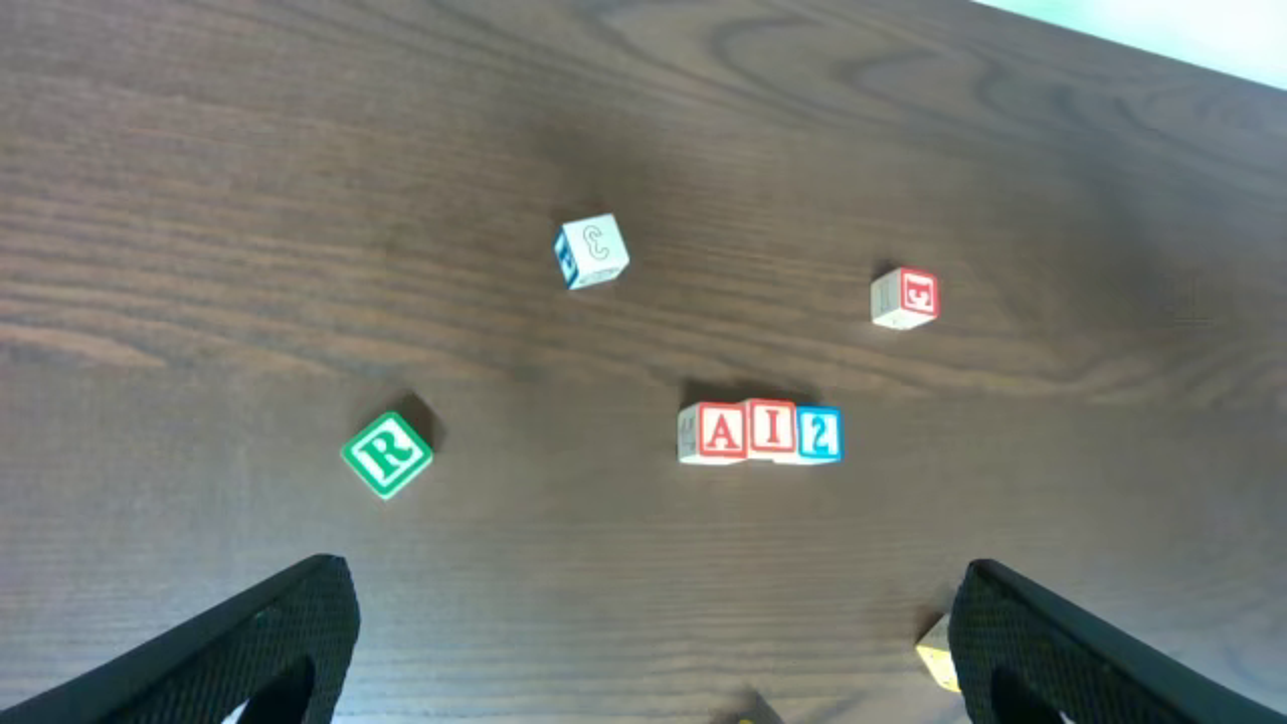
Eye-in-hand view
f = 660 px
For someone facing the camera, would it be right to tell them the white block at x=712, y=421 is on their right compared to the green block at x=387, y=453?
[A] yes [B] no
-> B
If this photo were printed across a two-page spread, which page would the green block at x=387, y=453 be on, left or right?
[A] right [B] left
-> B
